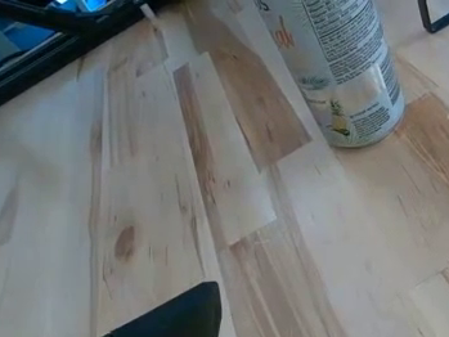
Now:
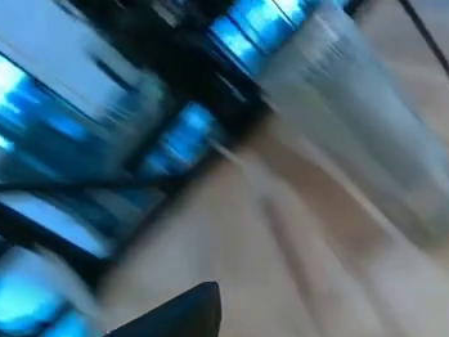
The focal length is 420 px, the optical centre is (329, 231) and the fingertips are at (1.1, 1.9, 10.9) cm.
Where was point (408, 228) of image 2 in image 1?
[330, 129]
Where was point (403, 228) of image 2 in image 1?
[324, 127]
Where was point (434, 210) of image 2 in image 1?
[361, 112]
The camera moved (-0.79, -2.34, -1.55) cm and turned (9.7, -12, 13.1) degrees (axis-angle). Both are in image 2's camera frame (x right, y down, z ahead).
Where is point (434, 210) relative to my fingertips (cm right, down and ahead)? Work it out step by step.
In image 1: (361, 112)
Lens distortion: small
Without the rotation = (361, 112) rotated by (-9.7, 12, -13.1) degrees = (429, 169)
Parallax in y = 169 - 210 = -41 px
Pixels from centre = 169 - 231 = -62 px
Depth = (focal length * move down - pixels from centre * move ahead) / parallax = (420 * (-2.34) - (-62) * (-1.55)) / (-41) = (-982.8 - 96.1) / (-41) = -1078.9 / (-41) = 26.3 cm
Right of the camera = (x - centre x) * depth / focal length = (434 - 329) * 26.3 / 420 = 6.6 cm
Down from the camera = (y - centre y) * depth / focal length = (210 - 231) * 26.3 / 420 = -1.3 cm
From the fingertips = (right, down, depth) - fingertips = (6.6, -1.3, 26.3) - (1.1, 1.9, 10.9) = (5.5, -3.2, 15.4) cm
Is that point where the fingertips would close? no
